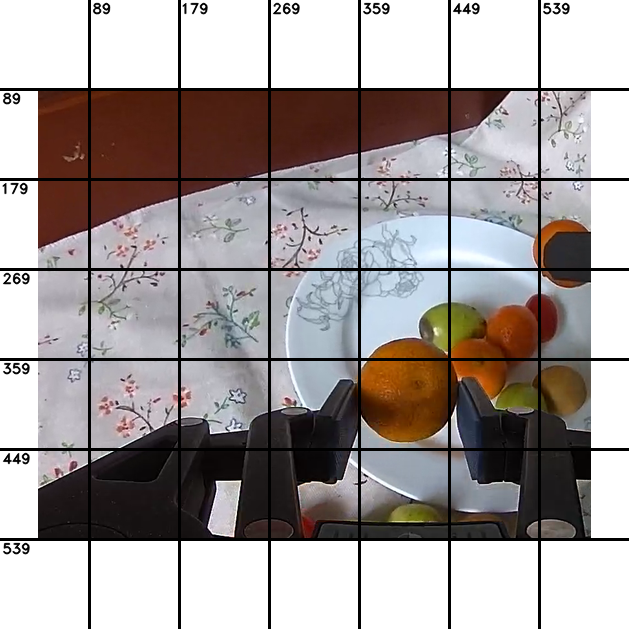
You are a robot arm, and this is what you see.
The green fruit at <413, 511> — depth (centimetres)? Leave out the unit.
18.6
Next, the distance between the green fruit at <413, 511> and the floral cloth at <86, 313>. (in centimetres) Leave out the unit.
22.3
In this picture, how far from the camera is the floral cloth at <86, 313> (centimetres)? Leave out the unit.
28.3
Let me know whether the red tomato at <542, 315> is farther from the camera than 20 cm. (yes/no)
Yes
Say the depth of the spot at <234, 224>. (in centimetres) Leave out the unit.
32.1
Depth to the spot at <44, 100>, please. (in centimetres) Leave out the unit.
24.0
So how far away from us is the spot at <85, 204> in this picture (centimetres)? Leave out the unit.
30.5
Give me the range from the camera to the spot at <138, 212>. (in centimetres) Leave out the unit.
32.6
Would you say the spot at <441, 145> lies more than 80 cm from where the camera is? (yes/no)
No
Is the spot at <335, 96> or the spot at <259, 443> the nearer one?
spot at <259, 443>
